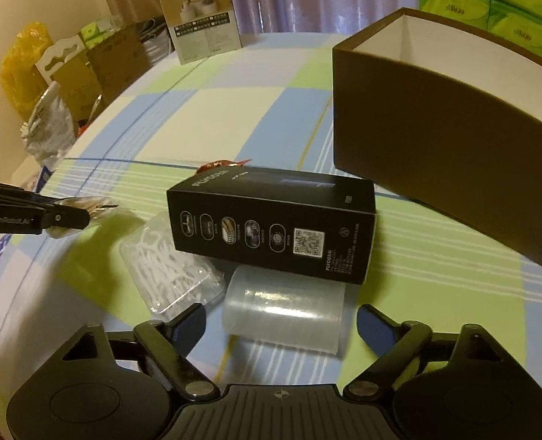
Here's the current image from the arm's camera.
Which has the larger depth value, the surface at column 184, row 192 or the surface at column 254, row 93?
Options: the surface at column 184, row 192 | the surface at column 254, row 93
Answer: the surface at column 254, row 93
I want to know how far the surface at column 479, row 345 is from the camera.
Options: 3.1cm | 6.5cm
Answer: 6.5cm
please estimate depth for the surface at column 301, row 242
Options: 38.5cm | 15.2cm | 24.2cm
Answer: 15.2cm
